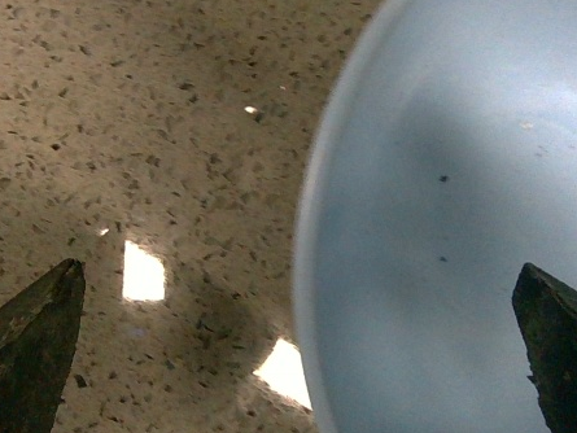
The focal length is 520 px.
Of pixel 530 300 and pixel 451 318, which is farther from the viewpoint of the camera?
pixel 451 318

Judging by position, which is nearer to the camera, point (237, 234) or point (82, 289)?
point (82, 289)

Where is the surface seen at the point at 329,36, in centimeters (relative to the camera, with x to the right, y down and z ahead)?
(1.0, -4.4, 12.6)

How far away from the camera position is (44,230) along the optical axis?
0.12 metres

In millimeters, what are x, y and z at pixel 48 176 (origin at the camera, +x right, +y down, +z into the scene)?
(-56, -9, 116)

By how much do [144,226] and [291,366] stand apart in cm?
5.0

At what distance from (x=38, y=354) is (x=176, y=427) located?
5.5cm

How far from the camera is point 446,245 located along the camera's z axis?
0.435 feet

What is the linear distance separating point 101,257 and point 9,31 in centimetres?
5.7

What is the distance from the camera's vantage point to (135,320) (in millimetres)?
122

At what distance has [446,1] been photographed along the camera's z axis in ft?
0.27

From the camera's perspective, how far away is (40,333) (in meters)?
0.08

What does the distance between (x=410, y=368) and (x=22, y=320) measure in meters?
0.09

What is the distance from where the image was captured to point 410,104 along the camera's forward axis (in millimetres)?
116

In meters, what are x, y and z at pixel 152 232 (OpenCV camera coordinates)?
(-0.032, 0.004, 0.121)

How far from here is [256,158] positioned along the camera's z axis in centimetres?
12.4

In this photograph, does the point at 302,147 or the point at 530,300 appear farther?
the point at 302,147

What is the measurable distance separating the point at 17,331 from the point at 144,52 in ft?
0.23

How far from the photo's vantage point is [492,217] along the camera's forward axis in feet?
0.44

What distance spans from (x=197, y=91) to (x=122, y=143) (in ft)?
0.07

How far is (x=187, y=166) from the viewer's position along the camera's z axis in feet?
0.40
